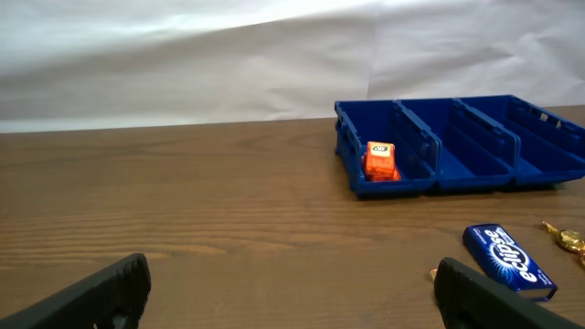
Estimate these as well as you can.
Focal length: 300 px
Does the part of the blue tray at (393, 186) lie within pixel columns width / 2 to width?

yes

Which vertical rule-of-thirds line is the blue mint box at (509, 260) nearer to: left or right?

right

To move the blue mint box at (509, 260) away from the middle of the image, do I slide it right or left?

right

